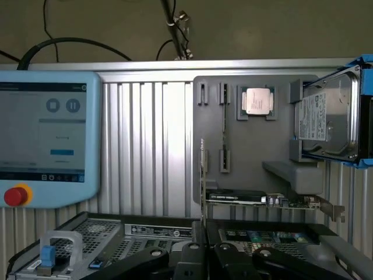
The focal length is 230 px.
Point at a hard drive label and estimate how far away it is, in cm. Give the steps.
Position in the image: (318, 120)
Opposite edges: (312, 95), (312, 139)
Apparent size = 139 - 95 = 44 px
Actual size ~ 6.1 cm
Depth = focal length * actual size / apparent size = 230 * 6.1 / 44 = 31.9 cm
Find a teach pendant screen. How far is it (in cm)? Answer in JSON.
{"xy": [44, 125], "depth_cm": 38.0}
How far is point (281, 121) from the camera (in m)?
0.381
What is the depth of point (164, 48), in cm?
124.5
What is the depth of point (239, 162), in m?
0.388
